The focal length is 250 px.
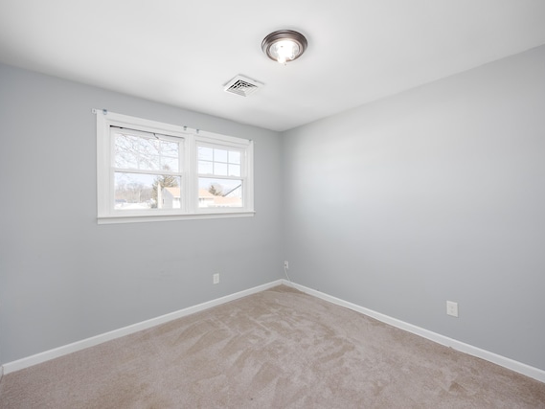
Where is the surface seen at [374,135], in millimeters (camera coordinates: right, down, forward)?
(1149, -780, 2783)

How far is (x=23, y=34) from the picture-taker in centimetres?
164

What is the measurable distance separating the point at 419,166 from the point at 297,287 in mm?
2332

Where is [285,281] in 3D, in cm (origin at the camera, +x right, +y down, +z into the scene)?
(21, 121, 387)

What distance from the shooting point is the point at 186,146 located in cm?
294

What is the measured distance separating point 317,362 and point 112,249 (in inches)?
84.7

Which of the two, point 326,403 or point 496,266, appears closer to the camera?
point 326,403

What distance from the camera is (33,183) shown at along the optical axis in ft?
6.69

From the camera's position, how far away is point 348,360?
6.65 ft

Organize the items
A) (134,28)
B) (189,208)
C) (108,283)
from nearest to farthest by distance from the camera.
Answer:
(134,28) → (108,283) → (189,208)

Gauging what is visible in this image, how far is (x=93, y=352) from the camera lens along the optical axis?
217 centimetres

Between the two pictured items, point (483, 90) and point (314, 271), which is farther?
point (314, 271)

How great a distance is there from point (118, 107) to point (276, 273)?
2.94 metres

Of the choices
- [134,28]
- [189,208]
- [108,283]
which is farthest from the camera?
[189,208]

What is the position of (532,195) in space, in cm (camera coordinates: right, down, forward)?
(195, -6, 185)

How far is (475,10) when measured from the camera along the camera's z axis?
1478 millimetres

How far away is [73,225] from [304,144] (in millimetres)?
2847

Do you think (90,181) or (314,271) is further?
(314,271)

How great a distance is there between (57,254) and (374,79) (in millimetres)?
3243

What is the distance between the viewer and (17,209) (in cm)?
197

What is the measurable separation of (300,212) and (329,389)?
2.26 meters

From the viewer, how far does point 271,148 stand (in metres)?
3.81

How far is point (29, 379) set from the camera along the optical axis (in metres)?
1.84
